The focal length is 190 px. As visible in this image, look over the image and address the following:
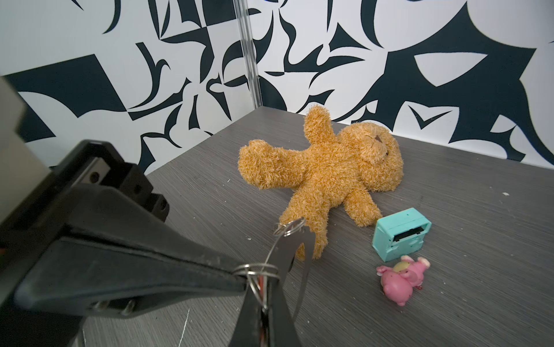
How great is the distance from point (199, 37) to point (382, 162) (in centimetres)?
65.0

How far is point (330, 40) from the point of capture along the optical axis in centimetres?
55.4

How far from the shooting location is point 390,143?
35.2 cm

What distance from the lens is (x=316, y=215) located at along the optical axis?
0.264m

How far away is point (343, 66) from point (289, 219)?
1.635 feet

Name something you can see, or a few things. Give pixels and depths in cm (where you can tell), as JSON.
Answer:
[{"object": "pink pig figurine", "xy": [402, 279], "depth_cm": 23.8}, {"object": "teal plastic box", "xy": [402, 234], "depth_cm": 27.0}, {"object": "wide grey curved strap", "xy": [284, 255]}, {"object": "fuzzy tan teddy bear", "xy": [330, 168], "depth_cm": 33.8}, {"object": "thin silver metal keyring", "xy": [258, 268]}, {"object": "grey wood-grain table", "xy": [464, 300], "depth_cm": 24.0}]

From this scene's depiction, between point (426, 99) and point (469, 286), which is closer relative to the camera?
point (469, 286)

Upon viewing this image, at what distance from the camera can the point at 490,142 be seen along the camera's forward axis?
427mm

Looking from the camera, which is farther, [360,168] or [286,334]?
[360,168]

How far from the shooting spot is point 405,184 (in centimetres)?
38.8

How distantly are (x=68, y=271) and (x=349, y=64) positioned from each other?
659 millimetres

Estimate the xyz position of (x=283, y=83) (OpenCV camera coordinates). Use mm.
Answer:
(70, -328, 739)

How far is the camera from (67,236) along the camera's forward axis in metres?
0.079

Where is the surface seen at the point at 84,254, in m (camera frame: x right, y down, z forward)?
(-0.071, 0.029, 0.076)

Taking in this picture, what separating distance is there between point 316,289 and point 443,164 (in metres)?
0.380

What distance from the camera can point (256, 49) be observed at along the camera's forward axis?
0.747 meters

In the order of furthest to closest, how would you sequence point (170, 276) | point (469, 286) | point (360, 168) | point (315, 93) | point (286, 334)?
point (315, 93)
point (360, 168)
point (469, 286)
point (170, 276)
point (286, 334)

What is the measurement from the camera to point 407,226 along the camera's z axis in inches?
10.17
